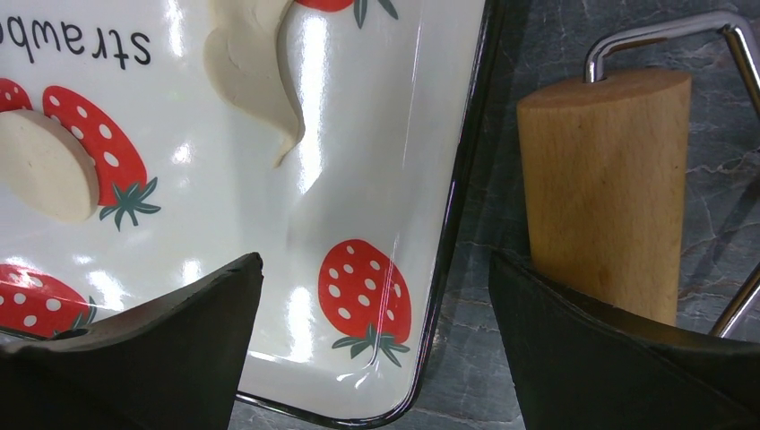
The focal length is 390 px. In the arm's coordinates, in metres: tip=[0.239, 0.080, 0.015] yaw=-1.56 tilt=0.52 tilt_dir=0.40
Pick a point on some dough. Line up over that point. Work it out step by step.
Dough: pixel (48, 175)
Going straight down, the gripper lands at: (379, 250)
Error right in the image ≈ -0.154 m
Error up in the image ≈ 0.025 m
Image right, in the arm's axes = (cos(yaw), sin(yaw)) = (cos(-1.56), sin(-1.56)) = (0.011, -1.000)
Image up, in the arm's axes = (-sin(yaw), cos(yaw)) = (1.000, 0.011)
Move = error right · image right + error up · image up = -0.154 · (0.011, -1.000) + 0.025 · (1.000, 0.011) = (0.023, 0.154) m
New position = tip + move = (0.239, 0.080) + (0.023, 0.154) = (0.262, 0.234) m
Length of the move = √(0.023² + 0.154²) = 0.156 m
Lined up already (within 0.02 m)? 0.156 ≥ 0.02, so no
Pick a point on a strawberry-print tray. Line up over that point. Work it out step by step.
Strawberry-print tray: pixel (347, 214)
Going straight down, the gripper lands at: (379, 250)
Error right in the image ≈ -0.013 m
Error up in the image ≈ 0.015 m
Image right, in the arm's axes = (cos(yaw), sin(yaw)) = (cos(-1.56), sin(-1.56)) = (0.011, -1.000)
Image up, in the arm's axes = (-sin(yaw), cos(yaw)) = (1.000, 0.011)
Move = error right · image right + error up · image up = -0.013 · (0.011, -1.000) + 0.015 · (1.000, 0.011) = (0.015, 0.013) m
New position = tip + move = (0.239, 0.080) + (0.015, 0.013) = (0.254, 0.093) m
Length of the move = √(0.015² + 0.013²) = 0.01985 m
Lined up already (within 0.02 m)? 0.01985 < 0.02, so yes
